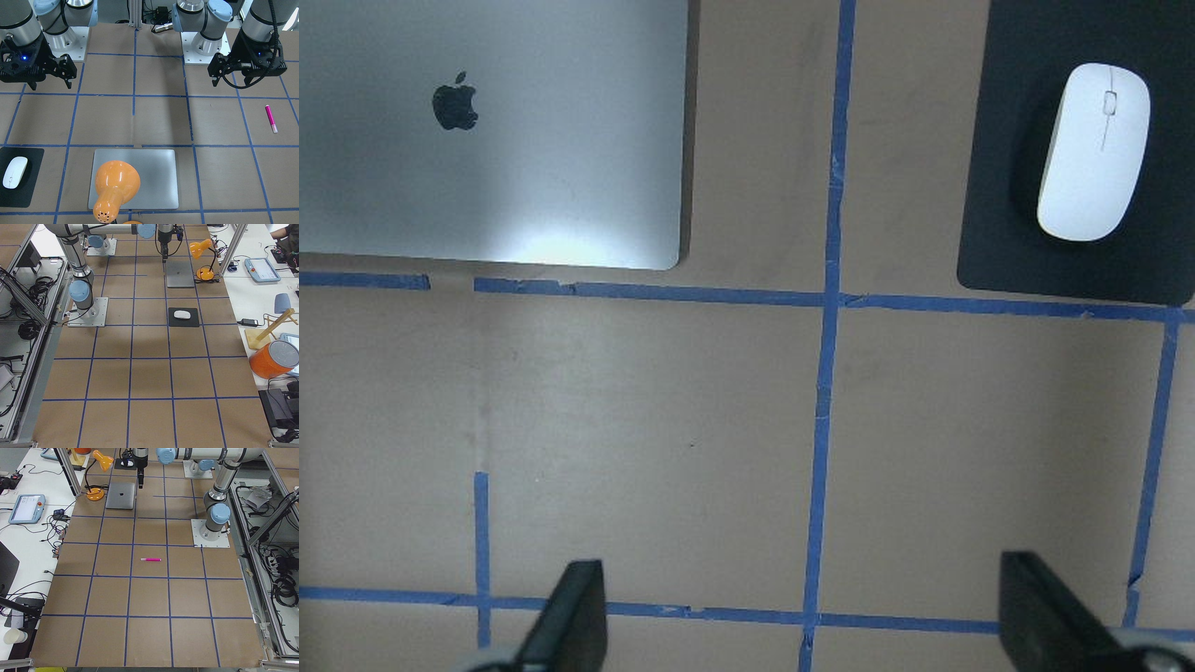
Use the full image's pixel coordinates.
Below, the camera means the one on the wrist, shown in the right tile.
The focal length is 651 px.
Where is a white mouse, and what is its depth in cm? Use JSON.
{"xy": [1093, 150], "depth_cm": 41.2}
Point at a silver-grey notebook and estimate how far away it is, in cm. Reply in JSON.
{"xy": [495, 142], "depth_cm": 43.5}
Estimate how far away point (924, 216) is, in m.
0.443
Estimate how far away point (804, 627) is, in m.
0.491
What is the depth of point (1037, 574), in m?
0.130
